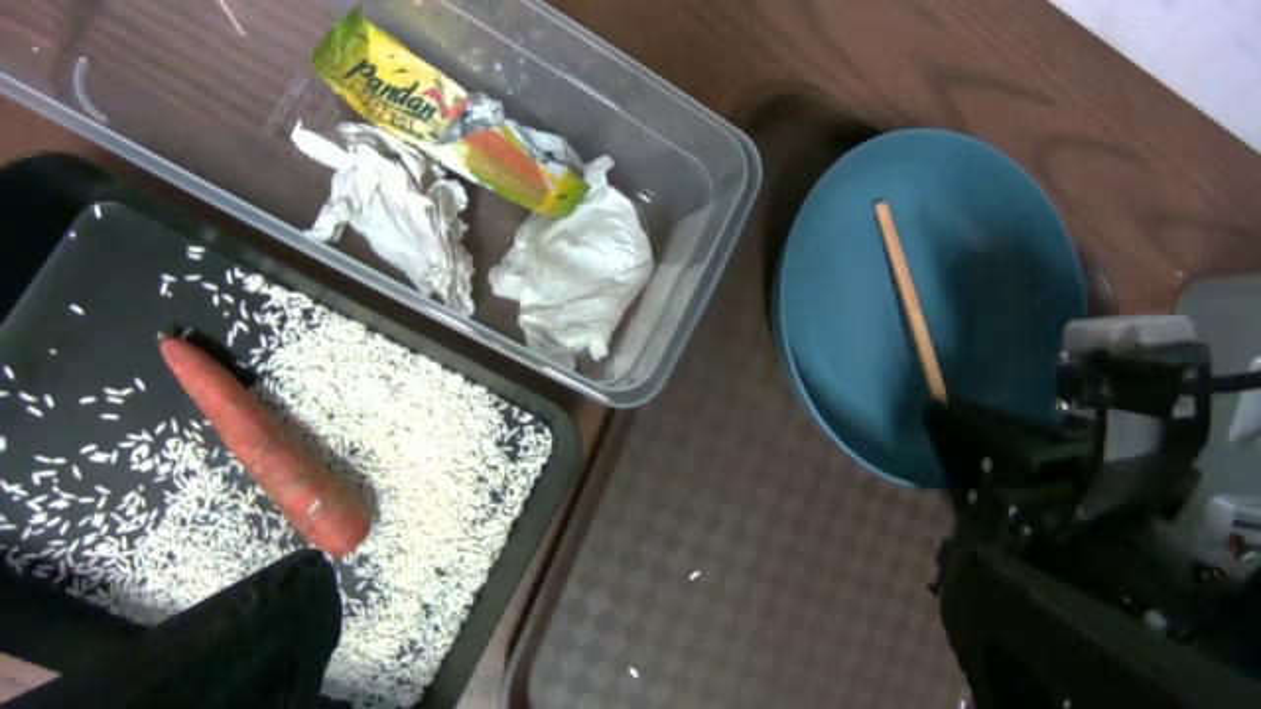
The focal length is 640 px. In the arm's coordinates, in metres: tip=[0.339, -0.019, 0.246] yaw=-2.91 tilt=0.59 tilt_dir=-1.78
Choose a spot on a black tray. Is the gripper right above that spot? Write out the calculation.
Black tray: pixel (60, 190)
Where the gripper would land: (503, 450)
Offset right in the picture ≈ -0.195 m
Offset up in the picture ≈ 0.116 m
Picture right, in the arm's axes = (cos(yaw), sin(yaw)) = (cos(-2.91), sin(-2.91)) = (-0.973, -0.230)
Picture up, in the arm's axes = (-sin(yaw), cos(yaw)) = (0.230, -0.973)
Move = offset right × picture right + offset up × picture up = -0.195 × (-0.973, -0.230) + 0.116 × (0.230, -0.973) = (0.216, -0.068) m
Goal = tip + move = (0.339, -0.019) + (0.216, -0.068) = (0.555, -0.087) m
Distance to move = √(0.216² + (-0.068)²) = 0.226 m
Lined up (within 0.02 m)? 0.226 ≥ 0.02, so no
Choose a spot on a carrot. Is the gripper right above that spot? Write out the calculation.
Carrot: pixel (304, 489)
Where the gripper would land: (503, 450)
Offset right in the picture ≈ -0.091 m
Offset up in the picture ≈ -0.016 m
Picture right, in the arm's axes = (cos(yaw), sin(yaw)) = (cos(-2.91), sin(-2.91)) = (-0.973, -0.230)
Picture up, in the arm's axes = (-sin(yaw), cos(yaw)) = (0.230, -0.973)
Move = offset right × picture right + offset up × picture up = -0.091 × (-0.973, -0.230) + (-0.016) × (0.230, -0.973) = (0.085, 0.036) m
Goal = tip + move = (0.339, -0.019) + (0.085, 0.036) = (0.424, 0.017) m
Distance to move = √(0.085² + 0.036²) = 0.092 m
Lined up (within 0.02 m)? 0.092 ≥ 0.02, so no
